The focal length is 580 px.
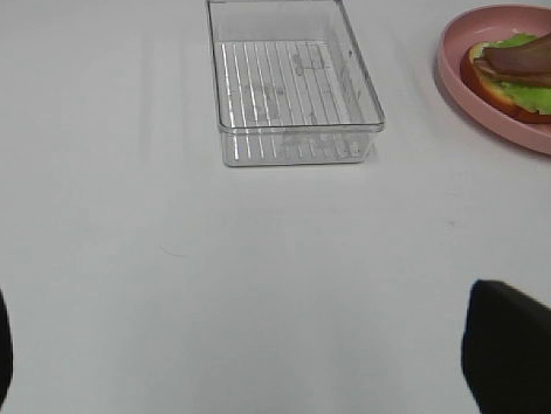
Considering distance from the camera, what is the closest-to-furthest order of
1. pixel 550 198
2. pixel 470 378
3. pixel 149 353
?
pixel 470 378 → pixel 149 353 → pixel 550 198

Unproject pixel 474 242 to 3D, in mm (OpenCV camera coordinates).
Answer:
(151, 27, 456)

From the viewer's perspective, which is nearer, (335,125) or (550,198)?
(335,125)

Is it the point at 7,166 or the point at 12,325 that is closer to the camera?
the point at 12,325

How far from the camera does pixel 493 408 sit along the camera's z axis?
11.6 centimetres

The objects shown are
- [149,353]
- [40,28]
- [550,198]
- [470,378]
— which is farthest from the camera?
[40,28]

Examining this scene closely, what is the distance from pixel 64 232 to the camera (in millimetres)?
420

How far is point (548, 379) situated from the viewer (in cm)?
9.9

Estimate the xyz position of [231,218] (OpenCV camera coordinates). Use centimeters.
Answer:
(-3.4, 0.9, 44.5)

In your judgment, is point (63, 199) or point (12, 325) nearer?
point (12, 325)

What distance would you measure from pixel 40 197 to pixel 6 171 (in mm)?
40

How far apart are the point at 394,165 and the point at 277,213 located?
0.382ft

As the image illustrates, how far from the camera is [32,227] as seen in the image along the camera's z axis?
41.9cm

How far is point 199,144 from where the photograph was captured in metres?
0.489

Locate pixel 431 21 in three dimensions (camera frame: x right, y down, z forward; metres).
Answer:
(0.169, -0.203, 0.636)

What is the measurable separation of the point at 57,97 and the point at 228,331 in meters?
0.271

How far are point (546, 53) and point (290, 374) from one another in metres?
0.357

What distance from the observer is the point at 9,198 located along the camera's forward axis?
433 millimetres

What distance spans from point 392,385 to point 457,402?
0.040 metres

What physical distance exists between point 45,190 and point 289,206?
19.2 cm

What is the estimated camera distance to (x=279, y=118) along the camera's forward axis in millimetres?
520

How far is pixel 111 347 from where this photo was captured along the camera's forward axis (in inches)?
14.60

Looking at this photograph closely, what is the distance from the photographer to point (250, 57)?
57.0cm
